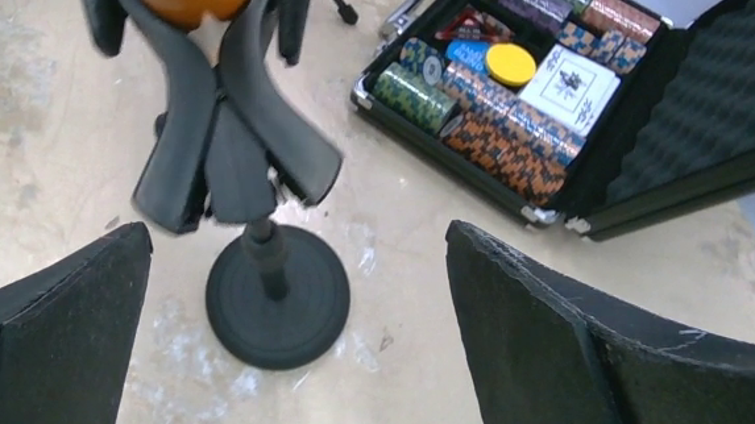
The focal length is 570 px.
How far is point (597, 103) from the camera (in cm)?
53.6
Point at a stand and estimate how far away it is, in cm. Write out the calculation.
Position in the image: (276, 290)
Opposite edges: (226, 246), (329, 348)
Size in the image = √((329 − 226)² + (348 − 246)²) = 145 px
Physical size ≈ 11.3 cm
Distance = focal length × physical size ÷ size in the image = 570 × 11.3 ÷ 145 = 44.4 cm
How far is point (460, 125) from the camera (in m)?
0.495
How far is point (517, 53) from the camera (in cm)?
56.4
